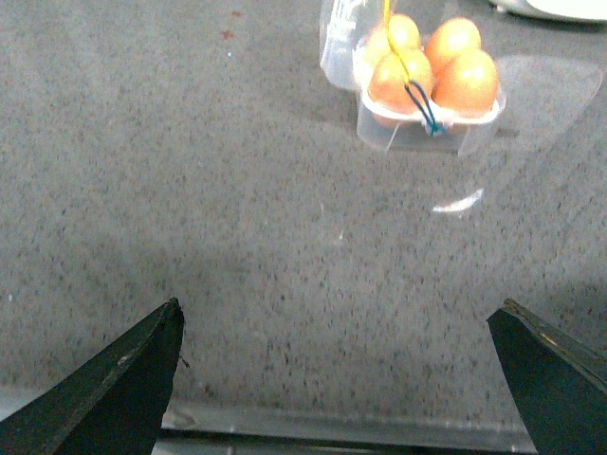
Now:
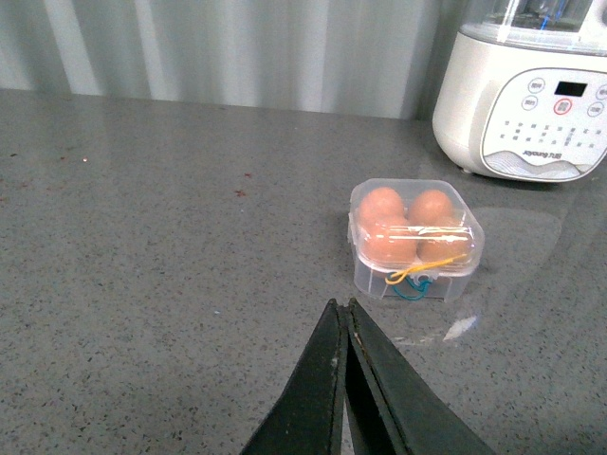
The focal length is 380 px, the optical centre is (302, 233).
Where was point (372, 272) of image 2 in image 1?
[377, 119]
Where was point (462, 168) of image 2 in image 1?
[495, 5]
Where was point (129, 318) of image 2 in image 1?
[104, 170]
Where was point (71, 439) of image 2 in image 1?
[51, 286]
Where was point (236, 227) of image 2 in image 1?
[223, 72]
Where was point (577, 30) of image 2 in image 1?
out of view
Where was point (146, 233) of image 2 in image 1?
[118, 80]
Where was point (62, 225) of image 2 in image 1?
[19, 70]
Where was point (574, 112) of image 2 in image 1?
out of view
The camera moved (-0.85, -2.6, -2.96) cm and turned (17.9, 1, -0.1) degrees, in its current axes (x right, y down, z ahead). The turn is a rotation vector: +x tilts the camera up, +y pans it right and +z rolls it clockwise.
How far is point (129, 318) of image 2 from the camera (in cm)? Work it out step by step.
Same point in image 1: (104, 170)
Lens distortion: small
With the camera's turn undone = (104, 170) rotated by (-17.9, -1, 0.1) degrees = (96, 289)
Parallax in x = 96 - 129 = -33 px
Pixels from centre = 96 - 302 = -206 px
Depth = (focal length * move right - pixels from centre * move ahead) / parallax = (380 * (-0.85) - (-206) * (-2.96)) / (-33) = (-323 - 609.76) / (-33) = -932.76 / (-33) = 28.3 cm
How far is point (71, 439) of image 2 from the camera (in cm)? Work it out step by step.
Same point in image 1: (51, 286)
Lens distortion: small
With the camera's turn undone = (51, 286) rotated by (-17.9, -1, 0.1) degrees = (15, 418)
Parallax in x = 15 - 71 = -56 px
Pixels from centre = 15 - 302 = -287 px
Depth = (focal length * move right - pixels from centre * move ahead) / parallax = (380 * (-0.85) - (-287) * (-2.96)) / (-56) = (-323 - 849.52) / (-56) = -1172.52 / (-56) = 20.9 cm
